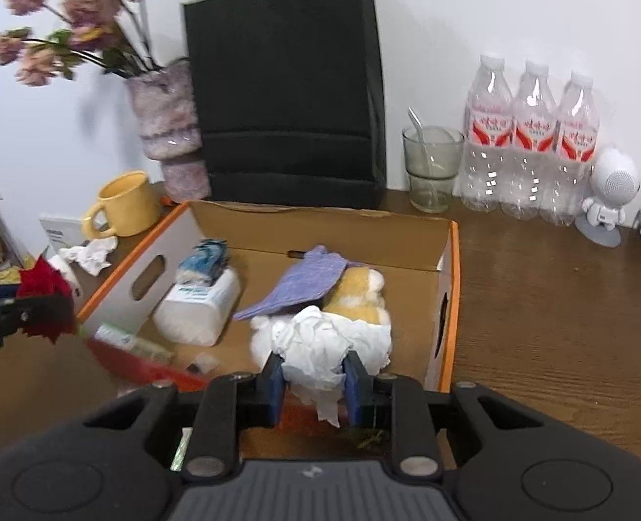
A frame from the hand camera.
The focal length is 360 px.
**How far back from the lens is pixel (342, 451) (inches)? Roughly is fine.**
Pixel (342, 451) sits about 10 inches away.

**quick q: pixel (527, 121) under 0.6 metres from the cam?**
Yes

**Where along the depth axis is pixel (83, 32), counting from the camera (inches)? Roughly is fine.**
Estimated at 13 inches.

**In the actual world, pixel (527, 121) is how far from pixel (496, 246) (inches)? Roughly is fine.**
Around 7 inches, point to point.

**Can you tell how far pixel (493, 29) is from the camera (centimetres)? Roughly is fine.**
I'd estimate 38 centimetres.

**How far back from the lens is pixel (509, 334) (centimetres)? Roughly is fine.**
Maybe 33 centimetres.

